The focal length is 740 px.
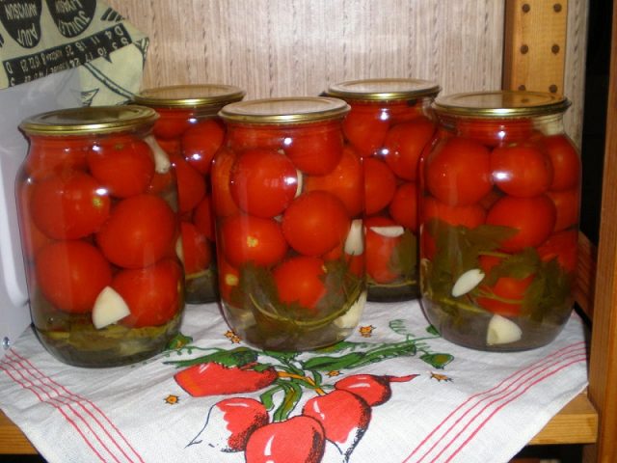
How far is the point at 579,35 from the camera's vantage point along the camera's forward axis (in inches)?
30.8

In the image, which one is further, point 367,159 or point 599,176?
point 599,176

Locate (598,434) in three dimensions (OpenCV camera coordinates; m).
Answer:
(0.21, 0.15, 0.54)

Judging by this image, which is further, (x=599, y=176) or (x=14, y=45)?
(x=599, y=176)

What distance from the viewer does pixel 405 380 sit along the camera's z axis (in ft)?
1.85

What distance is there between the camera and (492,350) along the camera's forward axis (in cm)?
60

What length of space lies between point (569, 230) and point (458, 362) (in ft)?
0.46

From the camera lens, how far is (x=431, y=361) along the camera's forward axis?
1.95 feet

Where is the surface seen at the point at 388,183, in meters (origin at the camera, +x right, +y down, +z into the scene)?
(0.07, -0.04, 0.68)

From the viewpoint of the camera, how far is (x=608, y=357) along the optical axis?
52 centimetres

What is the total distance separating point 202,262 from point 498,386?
0.99 feet

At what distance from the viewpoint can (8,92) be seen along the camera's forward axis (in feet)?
2.01

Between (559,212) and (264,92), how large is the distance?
14.2 inches

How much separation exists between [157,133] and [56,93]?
0.38 ft

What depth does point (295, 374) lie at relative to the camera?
579 millimetres

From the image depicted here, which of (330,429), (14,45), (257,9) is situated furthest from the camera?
(257,9)

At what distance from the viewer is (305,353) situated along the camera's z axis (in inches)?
24.3

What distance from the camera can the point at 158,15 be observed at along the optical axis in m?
0.78

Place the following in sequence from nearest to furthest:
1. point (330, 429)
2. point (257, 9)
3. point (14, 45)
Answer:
point (330, 429)
point (14, 45)
point (257, 9)

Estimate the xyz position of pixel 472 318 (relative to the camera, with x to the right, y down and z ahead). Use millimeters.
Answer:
(134, 71, 599)

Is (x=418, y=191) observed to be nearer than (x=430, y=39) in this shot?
Yes

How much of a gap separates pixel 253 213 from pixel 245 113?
0.08m

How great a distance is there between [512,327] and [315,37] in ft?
1.25
